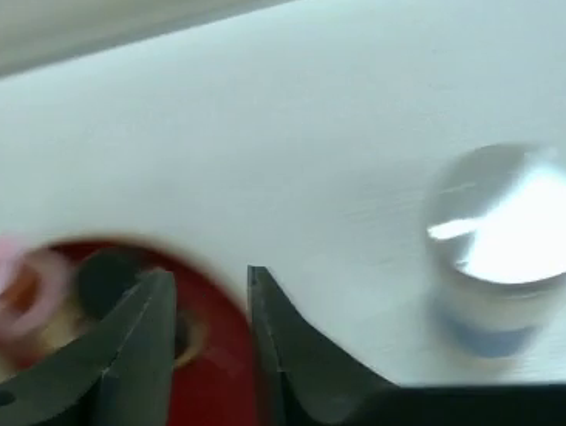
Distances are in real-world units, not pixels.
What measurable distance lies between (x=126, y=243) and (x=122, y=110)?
123mm

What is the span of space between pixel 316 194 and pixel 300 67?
0.11 m

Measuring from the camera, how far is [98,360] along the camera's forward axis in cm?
8.7

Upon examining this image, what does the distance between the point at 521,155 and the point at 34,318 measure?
252 millimetres

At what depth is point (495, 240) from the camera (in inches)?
8.98

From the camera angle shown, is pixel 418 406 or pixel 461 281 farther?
pixel 461 281

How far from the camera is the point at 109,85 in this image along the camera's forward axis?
1.661 feet

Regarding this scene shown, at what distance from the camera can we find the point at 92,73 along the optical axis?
51.7 centimetres

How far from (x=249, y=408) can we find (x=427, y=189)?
179 millimetres

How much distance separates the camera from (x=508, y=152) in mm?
241

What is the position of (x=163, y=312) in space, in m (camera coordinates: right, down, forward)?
(-0.026, 0.021, 0.131)

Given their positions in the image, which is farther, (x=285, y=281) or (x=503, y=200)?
(x=285, y=281)

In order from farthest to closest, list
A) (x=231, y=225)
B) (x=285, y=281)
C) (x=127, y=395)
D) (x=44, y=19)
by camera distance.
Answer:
(x=44, y=19)
(x=231, y=225)
(x=285, y=281)
(x=127, y=395)

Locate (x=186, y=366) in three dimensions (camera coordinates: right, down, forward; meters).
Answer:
(-0.061, 0.096, 0.381)

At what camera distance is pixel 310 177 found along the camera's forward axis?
1.402ft

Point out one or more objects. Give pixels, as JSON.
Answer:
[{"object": "blue band", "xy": [490, 335]}]

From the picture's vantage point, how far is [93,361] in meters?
0.09

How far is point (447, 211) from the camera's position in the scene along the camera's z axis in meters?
0.24
